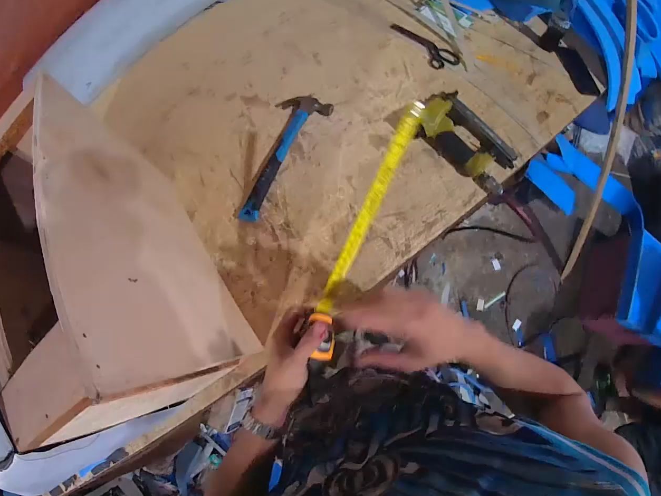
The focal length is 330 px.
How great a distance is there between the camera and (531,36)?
607mm

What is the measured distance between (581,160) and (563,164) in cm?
15.0

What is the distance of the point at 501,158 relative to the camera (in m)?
0.559

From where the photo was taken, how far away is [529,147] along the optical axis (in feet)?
1.846

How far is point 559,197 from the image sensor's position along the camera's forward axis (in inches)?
52.04

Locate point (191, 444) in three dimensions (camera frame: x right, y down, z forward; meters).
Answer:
(-0.713, 0.979, 1.294)

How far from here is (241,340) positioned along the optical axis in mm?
533

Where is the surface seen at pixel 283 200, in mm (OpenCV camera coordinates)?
(-88, -89, 596)

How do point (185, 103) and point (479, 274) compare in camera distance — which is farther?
point (479, 274)

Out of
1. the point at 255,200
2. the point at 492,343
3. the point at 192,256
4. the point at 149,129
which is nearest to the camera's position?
the point at 492,343

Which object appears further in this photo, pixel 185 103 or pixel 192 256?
pixel 185 103

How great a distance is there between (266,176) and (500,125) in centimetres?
49.2

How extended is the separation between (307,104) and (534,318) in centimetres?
136.8

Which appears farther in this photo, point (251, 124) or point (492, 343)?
point (251, 124)

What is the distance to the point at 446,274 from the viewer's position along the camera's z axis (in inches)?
54.18

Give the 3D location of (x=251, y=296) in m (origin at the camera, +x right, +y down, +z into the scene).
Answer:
(-0.142, 0.087, 0.563)

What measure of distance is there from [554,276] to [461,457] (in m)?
1.445

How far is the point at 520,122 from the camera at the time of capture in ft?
1.879

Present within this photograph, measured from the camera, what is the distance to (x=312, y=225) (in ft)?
1.900

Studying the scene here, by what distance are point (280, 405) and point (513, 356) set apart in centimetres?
26.9

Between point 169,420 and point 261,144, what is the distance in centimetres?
59.0

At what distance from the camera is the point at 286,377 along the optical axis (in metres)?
0.325

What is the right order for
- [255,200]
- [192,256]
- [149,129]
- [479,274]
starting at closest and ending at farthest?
[192,256], [255,200], [149,129], [479,274]
